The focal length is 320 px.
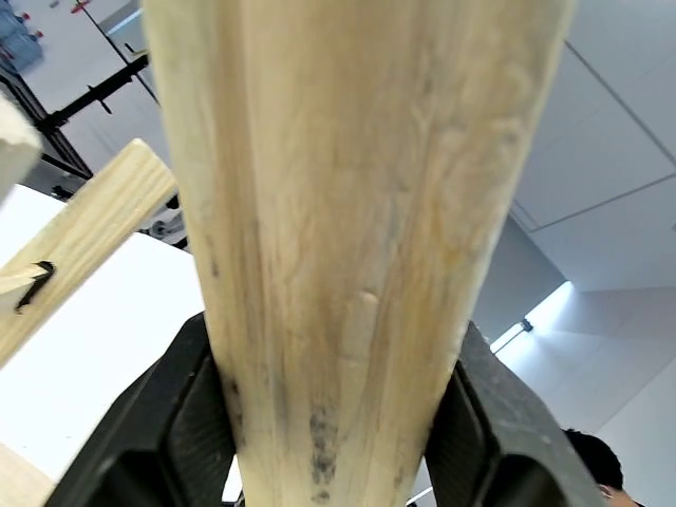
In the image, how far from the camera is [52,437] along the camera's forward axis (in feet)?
0.898

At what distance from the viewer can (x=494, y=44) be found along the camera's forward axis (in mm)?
36

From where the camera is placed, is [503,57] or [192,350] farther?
[192,350]

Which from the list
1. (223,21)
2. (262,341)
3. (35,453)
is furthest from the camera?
(35,453)

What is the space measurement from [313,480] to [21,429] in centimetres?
32.1

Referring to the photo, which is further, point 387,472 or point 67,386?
point 67,386

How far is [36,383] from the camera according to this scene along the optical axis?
295mm

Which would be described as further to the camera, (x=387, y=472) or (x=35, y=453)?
(x=35, y=453)

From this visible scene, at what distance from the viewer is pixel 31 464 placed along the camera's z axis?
0.790ft

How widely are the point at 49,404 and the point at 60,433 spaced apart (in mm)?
31

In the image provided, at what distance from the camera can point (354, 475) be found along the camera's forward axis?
7.0 centimetres

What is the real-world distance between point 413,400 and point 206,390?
0.129 feet

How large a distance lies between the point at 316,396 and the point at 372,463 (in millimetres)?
22

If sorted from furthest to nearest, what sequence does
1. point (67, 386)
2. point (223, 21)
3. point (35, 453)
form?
point (67, 386) → point (35, 453) → point (223, 21)

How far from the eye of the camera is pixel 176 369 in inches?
2.39

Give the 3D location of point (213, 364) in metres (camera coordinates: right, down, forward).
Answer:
(-0.025, 0.018, 0.064)

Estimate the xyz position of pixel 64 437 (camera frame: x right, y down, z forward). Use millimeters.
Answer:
(-243, 143, 283)

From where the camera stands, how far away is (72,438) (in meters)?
0.288

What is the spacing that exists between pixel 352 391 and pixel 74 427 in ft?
1.193

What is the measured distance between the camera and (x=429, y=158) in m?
0.042

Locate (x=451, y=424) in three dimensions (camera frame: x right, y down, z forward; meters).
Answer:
(0.021, 0.028, 0.061)

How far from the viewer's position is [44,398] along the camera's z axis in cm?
29.2

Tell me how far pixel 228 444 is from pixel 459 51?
0.079 metres
